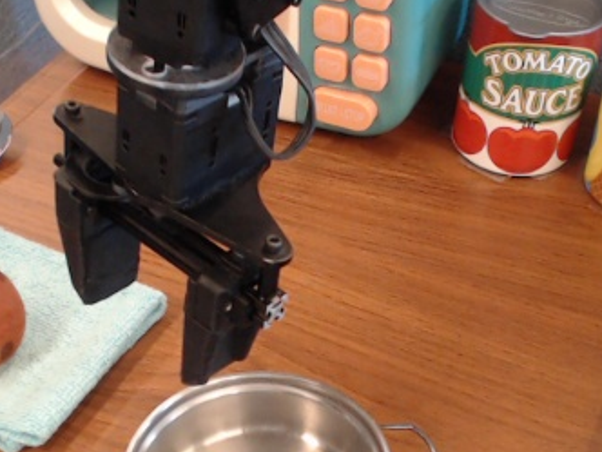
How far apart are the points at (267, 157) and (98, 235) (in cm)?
6.7
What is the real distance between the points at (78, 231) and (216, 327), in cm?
6.5
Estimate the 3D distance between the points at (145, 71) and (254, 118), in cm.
4.8
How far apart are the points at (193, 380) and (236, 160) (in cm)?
7.4
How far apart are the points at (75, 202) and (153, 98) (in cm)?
6.1
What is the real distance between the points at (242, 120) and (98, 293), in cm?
9.6
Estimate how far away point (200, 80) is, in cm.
30.7
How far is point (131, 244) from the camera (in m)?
0.398
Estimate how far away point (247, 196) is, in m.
0.346
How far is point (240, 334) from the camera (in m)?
0.376
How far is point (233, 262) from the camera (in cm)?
33.8
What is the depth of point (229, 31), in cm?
31.3
